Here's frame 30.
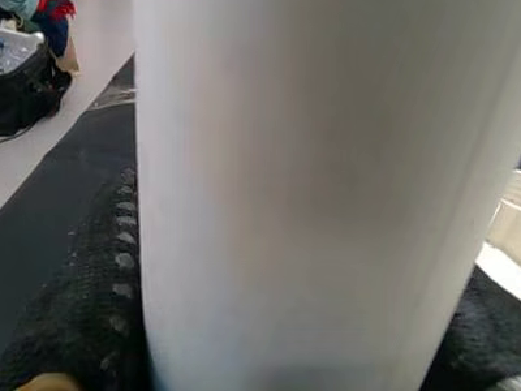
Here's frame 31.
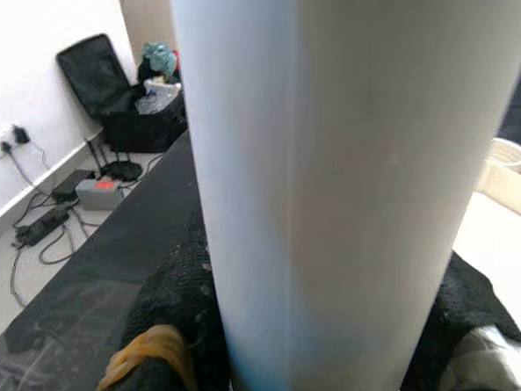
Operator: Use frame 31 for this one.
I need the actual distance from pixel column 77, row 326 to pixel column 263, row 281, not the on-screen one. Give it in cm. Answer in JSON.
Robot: {"answer_cm": 19}
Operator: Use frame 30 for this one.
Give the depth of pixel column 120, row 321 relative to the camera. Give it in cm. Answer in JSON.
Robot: {"answer_cm": 6}
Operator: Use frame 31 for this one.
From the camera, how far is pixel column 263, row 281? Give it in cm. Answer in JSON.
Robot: {"answer_cm": 6}
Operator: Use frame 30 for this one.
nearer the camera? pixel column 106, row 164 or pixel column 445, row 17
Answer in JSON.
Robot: {"answer": "pixel column 445, row 17"}
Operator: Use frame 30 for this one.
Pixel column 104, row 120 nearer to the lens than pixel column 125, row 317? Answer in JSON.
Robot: {"answer": false}
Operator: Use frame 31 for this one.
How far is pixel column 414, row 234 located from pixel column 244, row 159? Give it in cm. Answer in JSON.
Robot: {"answer_cm": 3}
